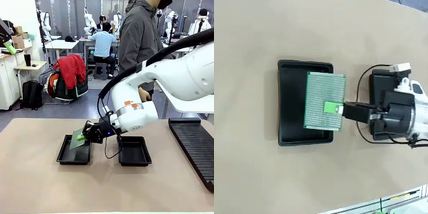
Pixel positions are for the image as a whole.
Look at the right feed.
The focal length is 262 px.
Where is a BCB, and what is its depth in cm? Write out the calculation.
Location: (324, 99)
Opposite edges: (322, 130), (326, 72)
Size in pixels = sqrt((326 - 322)**2 + (130 - 72)**2) = 58 px
Physical size ~ 12.1 cm
Depth = focal length * physical size / size in pixels = 262 * 12.1 / 58 = 54.7 cm
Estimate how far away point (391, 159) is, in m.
0.76
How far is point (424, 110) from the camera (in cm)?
48.7
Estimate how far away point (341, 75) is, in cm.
52.7
